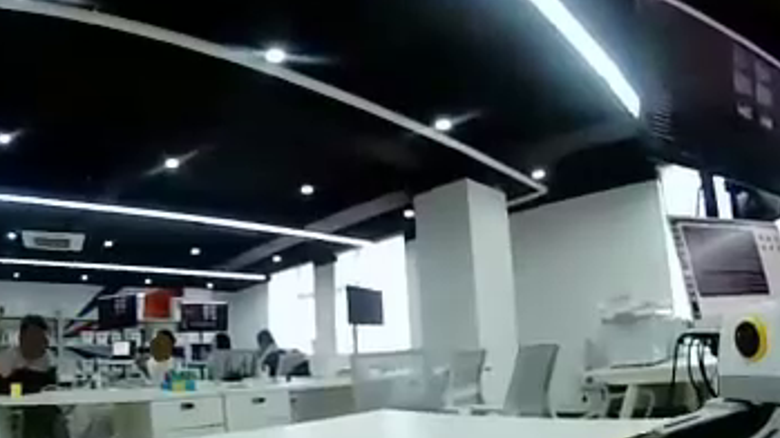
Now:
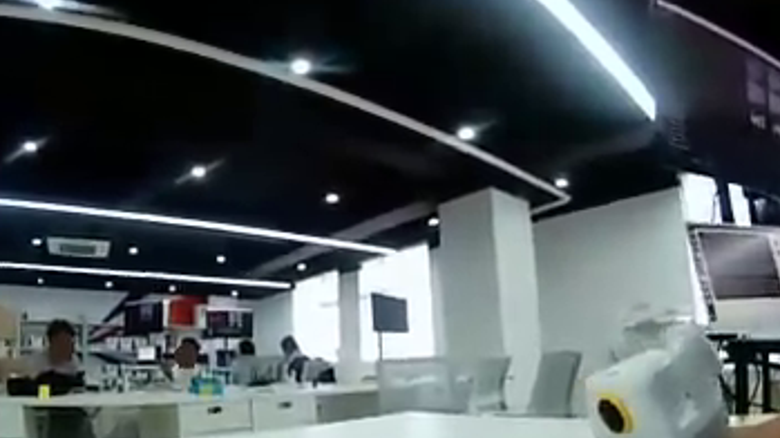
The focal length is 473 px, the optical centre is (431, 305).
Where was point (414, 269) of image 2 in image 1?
[390, 261]
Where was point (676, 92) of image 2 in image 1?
[661, 84]
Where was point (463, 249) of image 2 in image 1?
[439, 240]
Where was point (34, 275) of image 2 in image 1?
[10, 270]
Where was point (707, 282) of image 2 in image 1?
[691, 277]
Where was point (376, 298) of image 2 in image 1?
[351, 290]
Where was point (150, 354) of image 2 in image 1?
[125, 348]
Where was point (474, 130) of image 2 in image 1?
[452, 121]
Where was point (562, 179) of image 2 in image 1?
[539, 171]
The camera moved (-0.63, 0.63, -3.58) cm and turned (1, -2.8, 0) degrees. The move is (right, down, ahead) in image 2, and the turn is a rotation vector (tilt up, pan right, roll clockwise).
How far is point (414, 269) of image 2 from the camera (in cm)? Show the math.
Same point in image 1: (390, 261)
Lens distortion: small
Without the rotation = (390, 261) rotated by (-1, 2.8, 0) degrees = (413, 269)
Disparity in x = 413 - 414 = -1 px, too small to triangulate
Depth ~ 599.1 cm
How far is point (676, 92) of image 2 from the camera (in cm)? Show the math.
Same point in image 1: (661, 84)
Lens distortion: too large to triangulate
Depth ~ 77.8 cm
